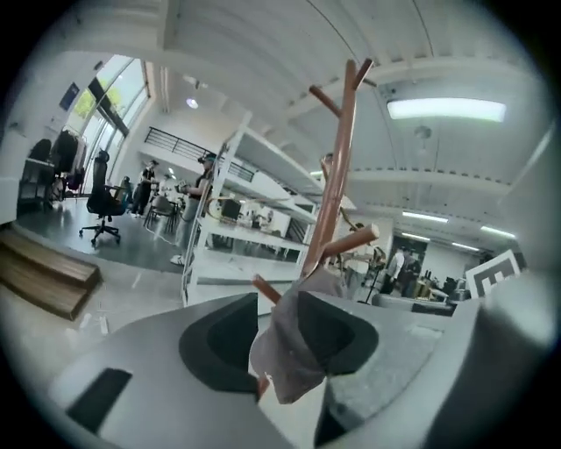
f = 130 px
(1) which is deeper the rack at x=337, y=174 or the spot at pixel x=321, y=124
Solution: The spot at pixel x=321, y=124.
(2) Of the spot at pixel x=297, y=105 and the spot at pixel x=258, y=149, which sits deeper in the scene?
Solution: The spot at pixel x=297, y=105.
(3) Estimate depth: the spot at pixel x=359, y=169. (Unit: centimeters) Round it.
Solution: ~262 centimeters.
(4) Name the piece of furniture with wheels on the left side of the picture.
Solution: It is a black office chair on casters.
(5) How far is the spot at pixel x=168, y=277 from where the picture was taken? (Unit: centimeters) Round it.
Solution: ~125 centimeters.
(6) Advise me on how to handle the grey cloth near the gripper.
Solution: Pinch it gently and avoid snagging it.
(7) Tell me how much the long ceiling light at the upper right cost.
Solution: I can't tell what the ceiling light cost from a photo.
